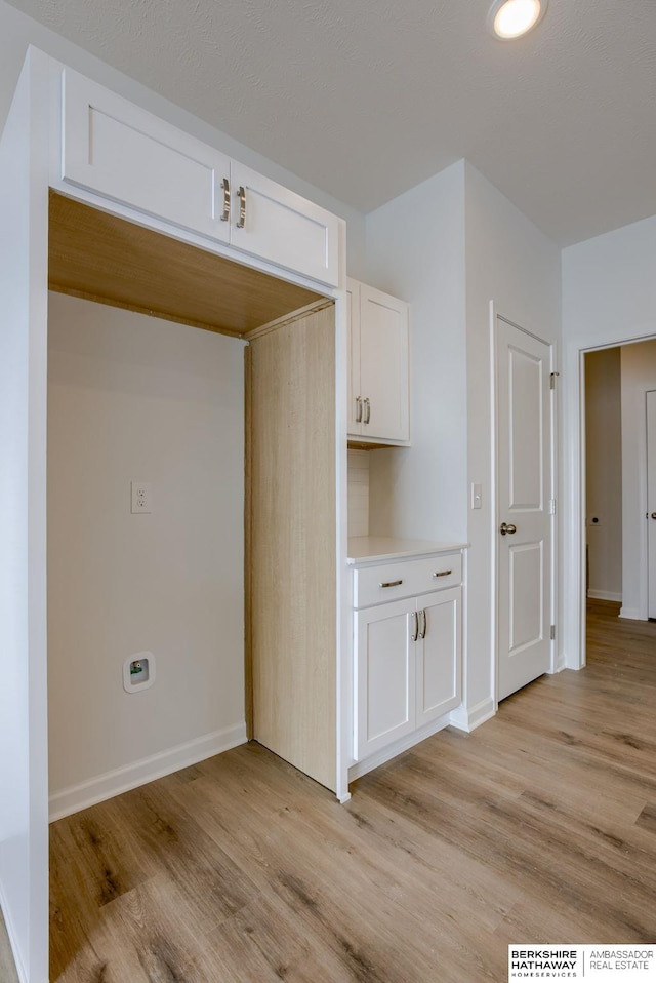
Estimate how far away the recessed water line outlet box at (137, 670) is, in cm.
196.8
